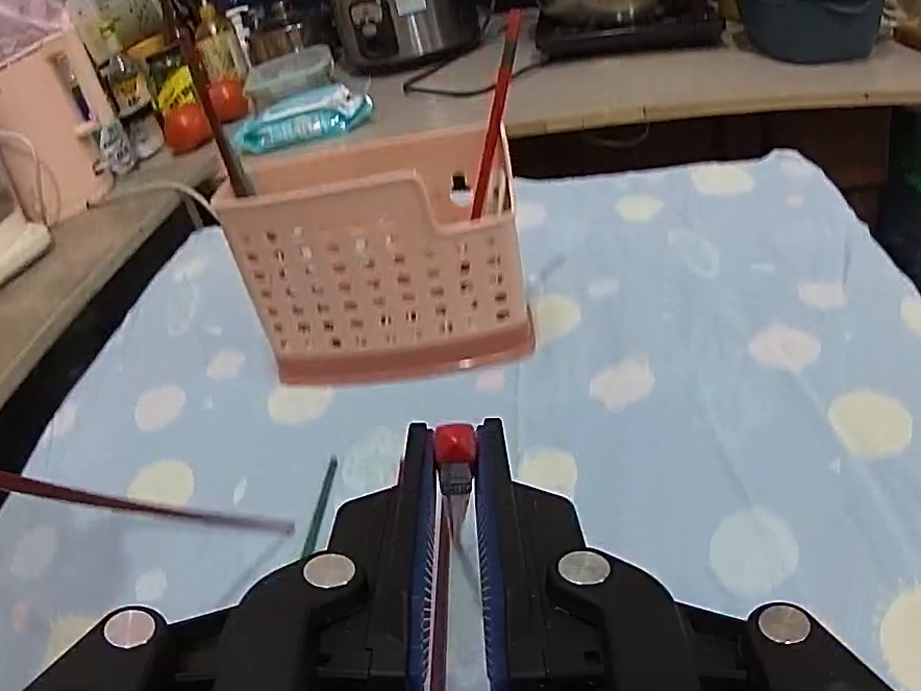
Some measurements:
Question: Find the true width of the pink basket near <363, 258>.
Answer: Looks like 17.9 cm.

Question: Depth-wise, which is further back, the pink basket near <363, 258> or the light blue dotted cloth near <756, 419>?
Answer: the pink basket

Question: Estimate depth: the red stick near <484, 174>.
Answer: Close to 41.1 cm.

